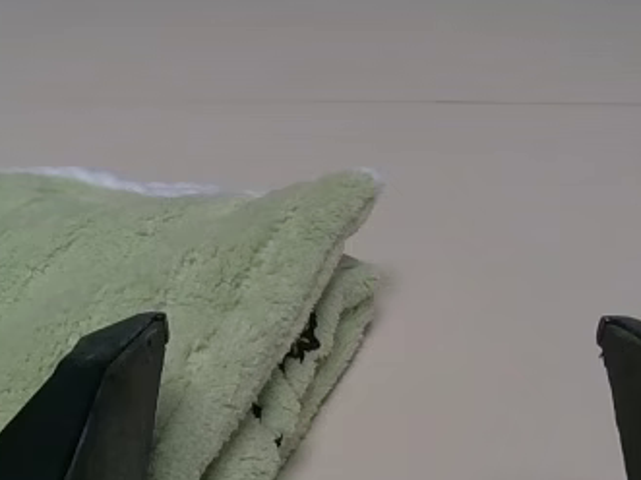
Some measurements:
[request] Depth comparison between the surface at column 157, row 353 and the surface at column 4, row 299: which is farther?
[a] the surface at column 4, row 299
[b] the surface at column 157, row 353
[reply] a
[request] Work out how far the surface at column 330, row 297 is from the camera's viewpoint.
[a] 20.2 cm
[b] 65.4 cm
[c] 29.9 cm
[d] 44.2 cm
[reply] a
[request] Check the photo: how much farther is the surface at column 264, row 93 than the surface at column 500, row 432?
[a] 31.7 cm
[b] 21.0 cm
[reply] b
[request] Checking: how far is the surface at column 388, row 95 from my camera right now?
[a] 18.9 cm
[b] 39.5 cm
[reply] b
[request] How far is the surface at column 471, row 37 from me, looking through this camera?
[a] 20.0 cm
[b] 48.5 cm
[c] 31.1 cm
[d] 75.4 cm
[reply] b
